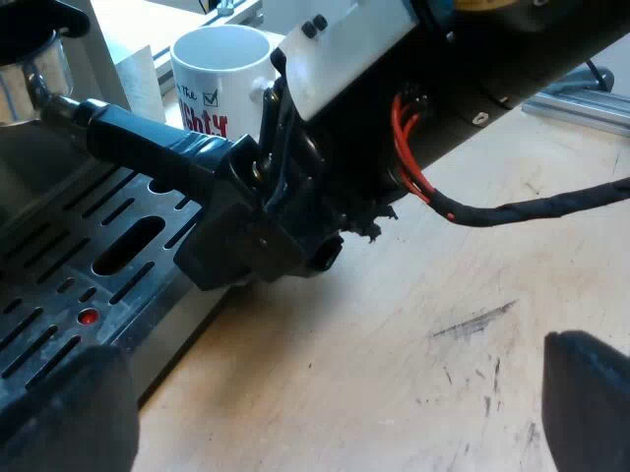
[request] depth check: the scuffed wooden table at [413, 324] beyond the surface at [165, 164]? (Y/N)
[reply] Y
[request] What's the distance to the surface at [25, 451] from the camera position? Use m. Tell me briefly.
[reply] The surface at [25, 451] is at a depth of 0.080 metres.
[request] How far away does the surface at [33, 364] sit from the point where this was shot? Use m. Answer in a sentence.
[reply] The distance from the camera to the surface at [33, 364] is 0.301 metres.
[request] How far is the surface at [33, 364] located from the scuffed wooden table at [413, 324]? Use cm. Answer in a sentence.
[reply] The direct distance between the surface at [33, 364] and the scuffed wooden table at [413, 324] works out to 22.6 centimetres.
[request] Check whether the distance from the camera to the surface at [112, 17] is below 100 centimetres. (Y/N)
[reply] Y
